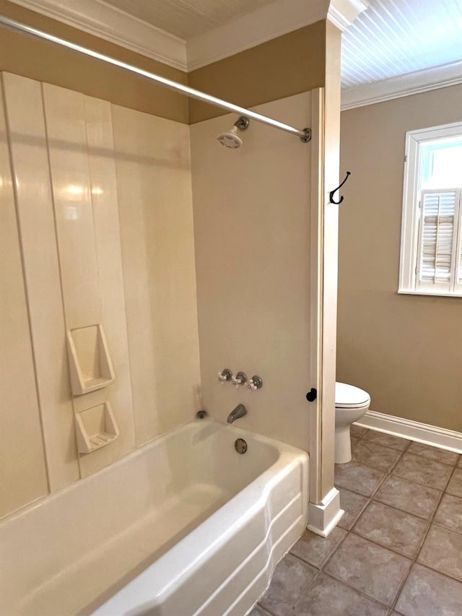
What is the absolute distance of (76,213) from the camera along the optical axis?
5.26 ft

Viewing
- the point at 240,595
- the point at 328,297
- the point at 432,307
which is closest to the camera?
the point at 240,595

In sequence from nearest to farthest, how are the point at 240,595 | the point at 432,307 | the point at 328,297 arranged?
the point at 240,595 < the point at 328,297 < the point at 432,307

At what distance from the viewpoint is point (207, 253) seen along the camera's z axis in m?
2.11

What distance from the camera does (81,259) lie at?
163cm

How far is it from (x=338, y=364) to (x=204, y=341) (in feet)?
4.33

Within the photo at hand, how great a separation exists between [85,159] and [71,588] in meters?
1.69

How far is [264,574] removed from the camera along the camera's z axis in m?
1.60

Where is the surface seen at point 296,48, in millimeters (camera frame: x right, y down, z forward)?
(272, -1082, 1660)

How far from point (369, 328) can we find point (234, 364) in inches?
49.2

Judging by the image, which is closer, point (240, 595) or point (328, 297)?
point (240, 595)

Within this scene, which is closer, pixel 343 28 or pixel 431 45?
pixel 343 28

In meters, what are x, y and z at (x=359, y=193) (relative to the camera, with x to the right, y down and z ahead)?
(0.90, -0.80, 2.79)

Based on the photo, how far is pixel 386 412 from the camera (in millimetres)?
2895

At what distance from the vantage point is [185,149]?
6.78 ft

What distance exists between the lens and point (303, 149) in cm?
170

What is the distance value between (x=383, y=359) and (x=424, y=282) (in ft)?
2.01

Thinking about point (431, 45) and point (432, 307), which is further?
point (432, 307)

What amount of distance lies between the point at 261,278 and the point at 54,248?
0.92 meters

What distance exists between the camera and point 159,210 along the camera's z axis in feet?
6.44

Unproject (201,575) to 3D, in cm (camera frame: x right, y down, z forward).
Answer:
(-10, 87, 129)

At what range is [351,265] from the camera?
290 centimetres

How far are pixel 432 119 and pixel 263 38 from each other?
4.33 feet
